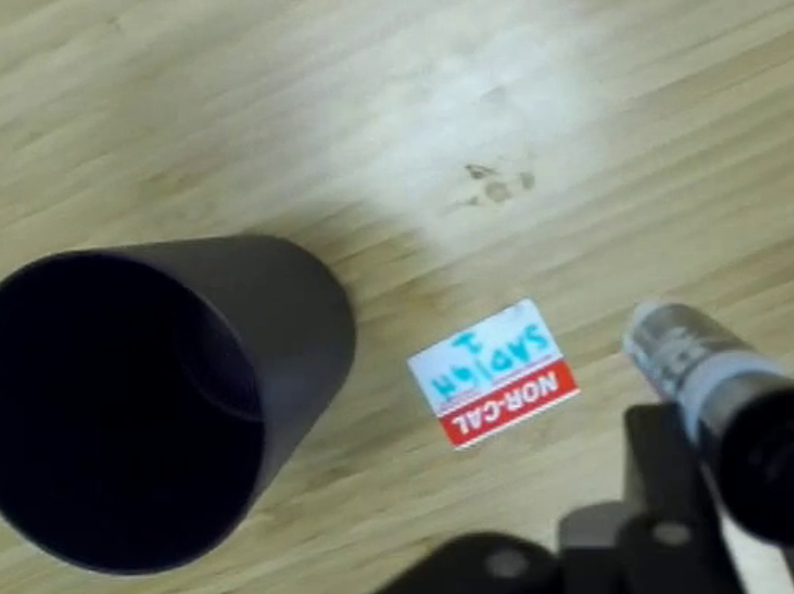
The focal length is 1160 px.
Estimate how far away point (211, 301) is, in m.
0.294
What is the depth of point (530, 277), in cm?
39.9
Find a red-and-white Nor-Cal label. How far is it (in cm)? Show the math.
Position in the image: (493, 374)
Edges: (431, 407), (557, 342)
Size in the image = √((557 - 431)² + (407 - 342)²) = 142 px
Real size ≈ 5.1 cm
Depth = focal length · real size / size in the image = 1160 · 5.1 / 142 = 41.7 cm
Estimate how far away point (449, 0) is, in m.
0.380
